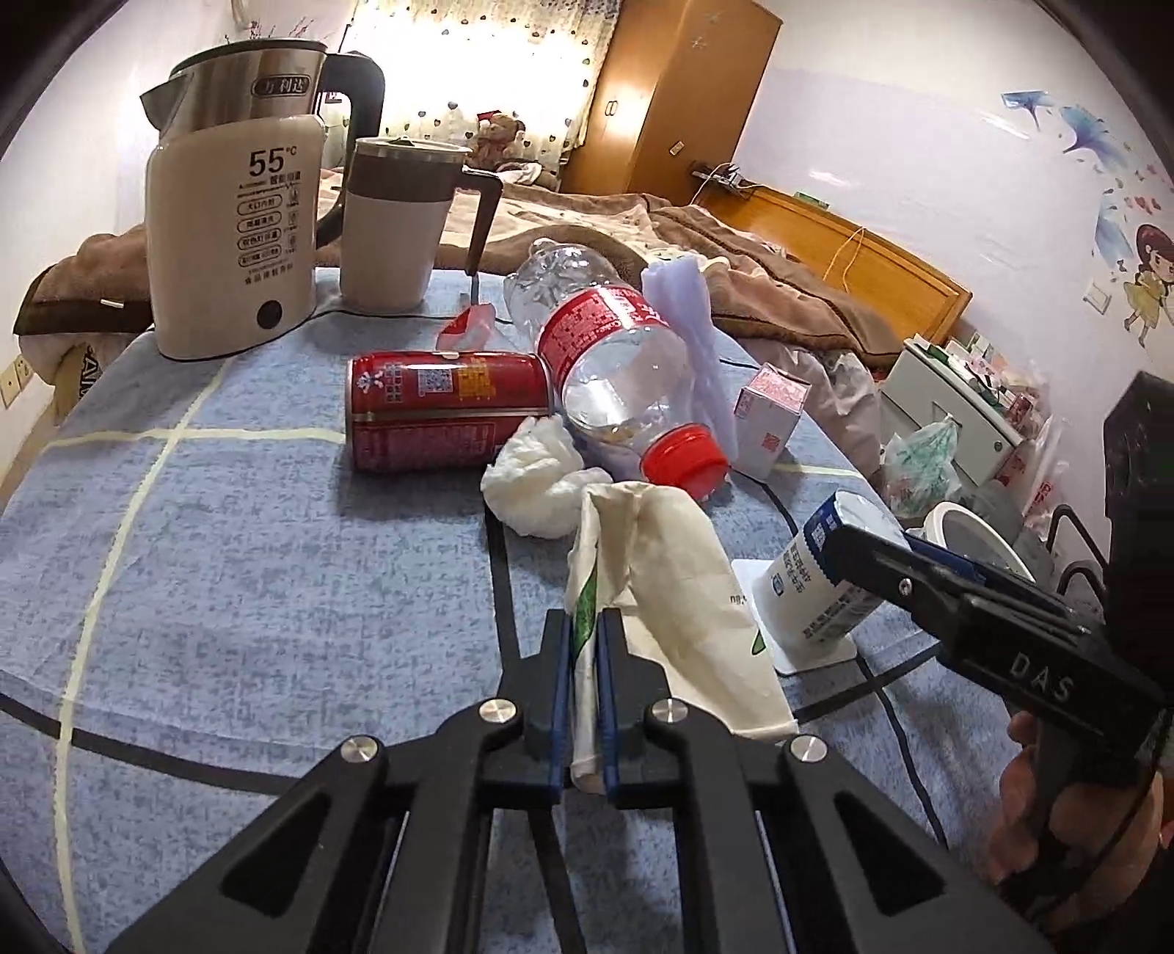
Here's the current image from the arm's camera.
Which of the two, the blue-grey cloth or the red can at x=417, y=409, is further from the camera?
the red can
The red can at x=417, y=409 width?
around 47 mm
